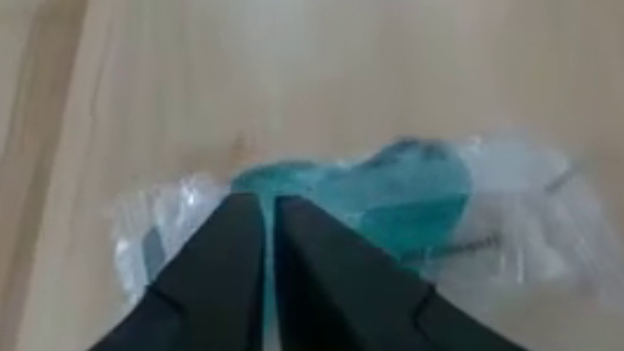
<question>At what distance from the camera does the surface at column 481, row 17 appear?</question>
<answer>~17.3cm</answer>
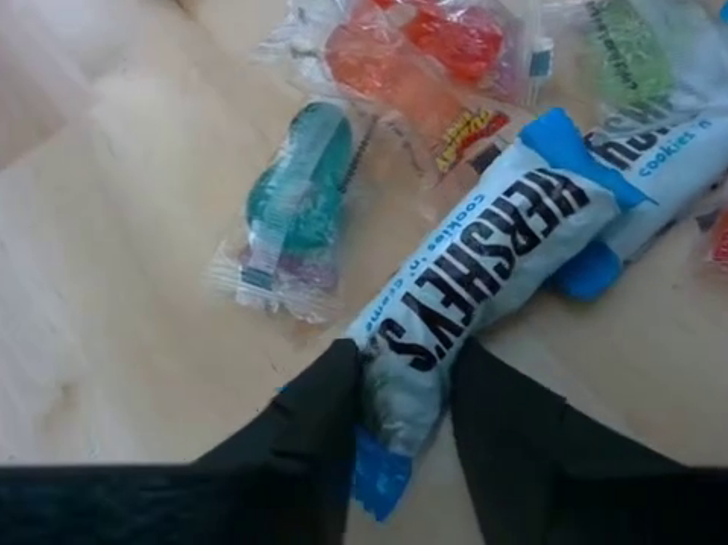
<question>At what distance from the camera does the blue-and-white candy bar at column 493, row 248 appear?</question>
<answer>~9.5cm</answer>
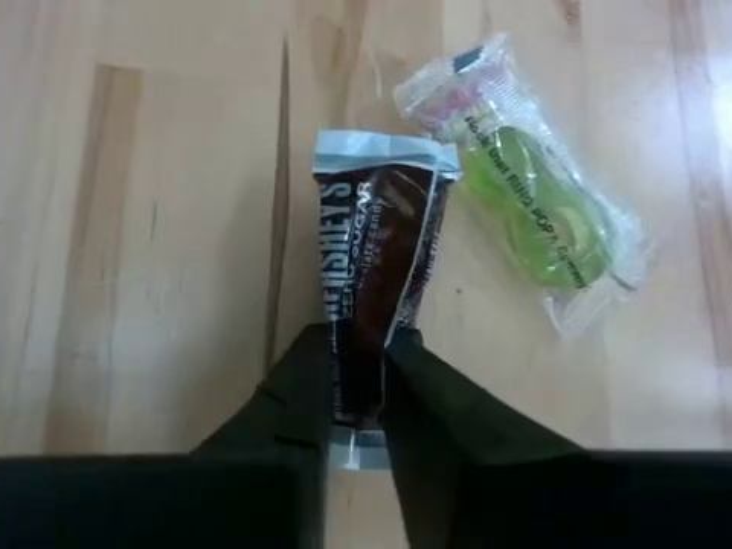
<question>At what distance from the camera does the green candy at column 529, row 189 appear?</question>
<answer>~12.4cm</answer>
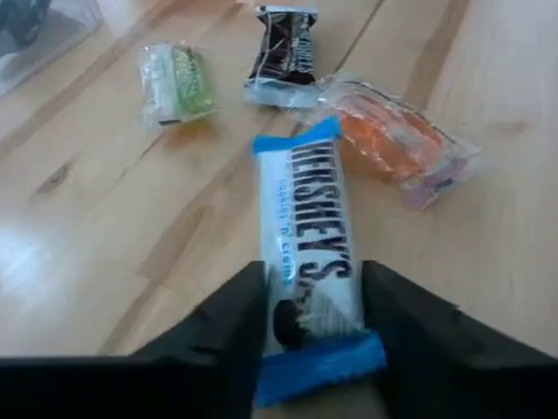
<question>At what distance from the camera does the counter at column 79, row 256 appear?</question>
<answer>~10.9cm</answer>
